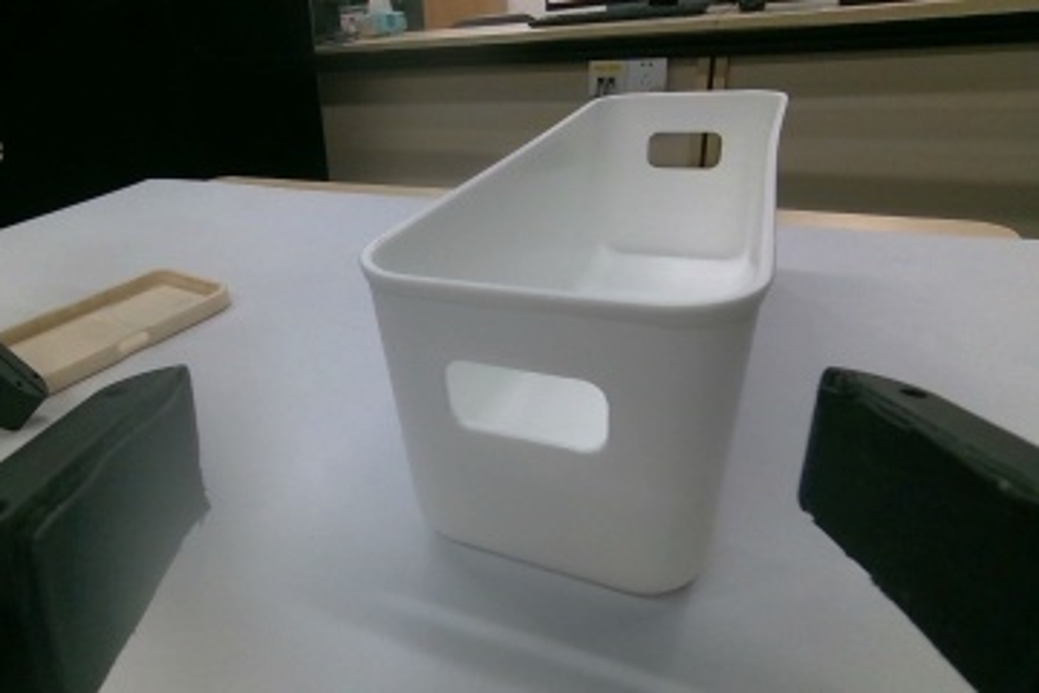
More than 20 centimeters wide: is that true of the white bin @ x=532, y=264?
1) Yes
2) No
2
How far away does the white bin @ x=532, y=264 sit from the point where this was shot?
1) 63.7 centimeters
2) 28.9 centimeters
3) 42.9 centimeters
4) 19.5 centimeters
2
